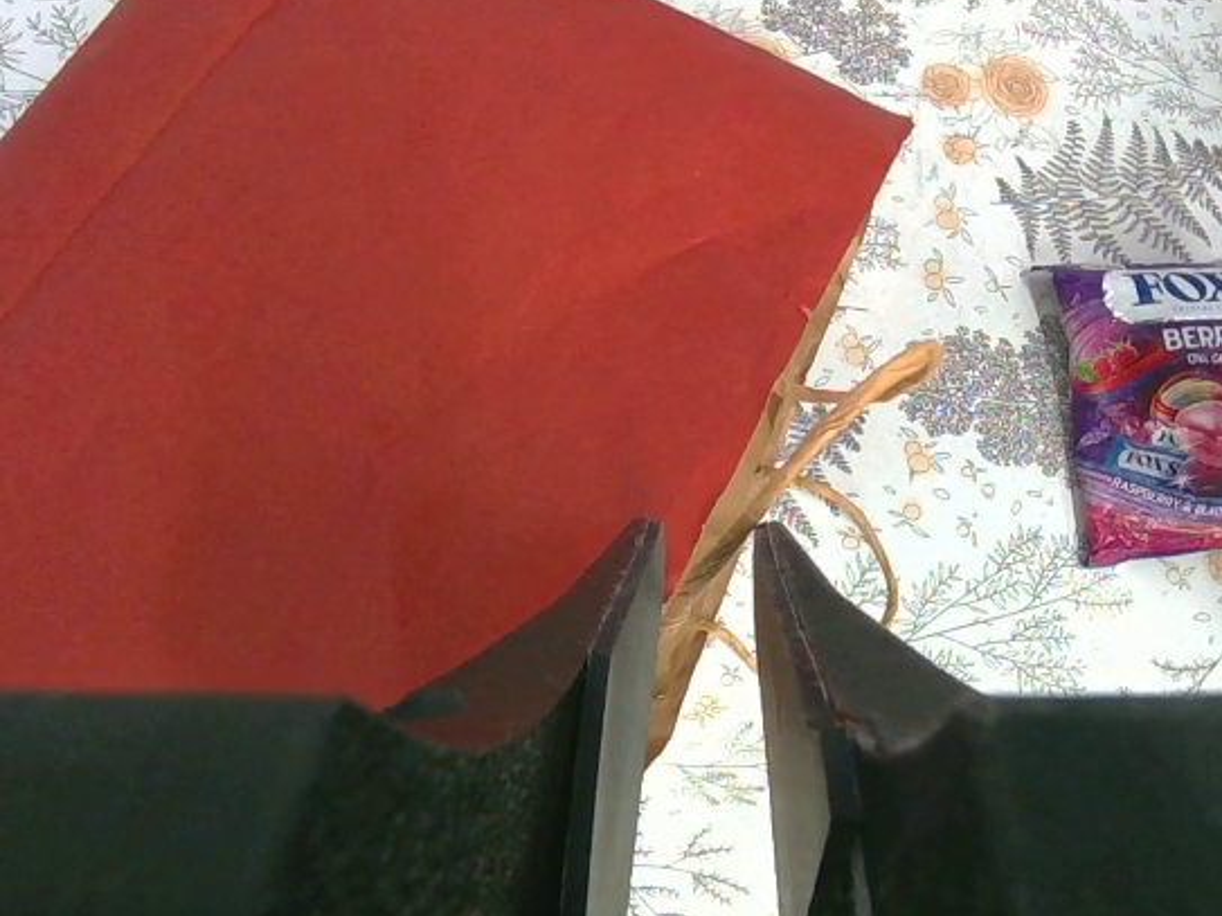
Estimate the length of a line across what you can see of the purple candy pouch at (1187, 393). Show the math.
True size ≈ 13.7 cm
Edges: (1171, 265), (1207, 547)
Size in the image = √((1207 - 1171)² + (547 - 265)²) = 284 px
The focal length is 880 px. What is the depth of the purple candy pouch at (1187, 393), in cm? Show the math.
Distance from the camera = focal length × true size / size in the image = 880 × 13.7 / 284 = 42.5 cm
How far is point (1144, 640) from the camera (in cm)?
41.6
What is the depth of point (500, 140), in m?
0.263
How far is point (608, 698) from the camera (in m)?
0.081
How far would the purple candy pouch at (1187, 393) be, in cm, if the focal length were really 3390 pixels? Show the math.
Distance from the camera = focal length × true size / size in the image = 3390 × 13.7 / 284 = 163.5 cm
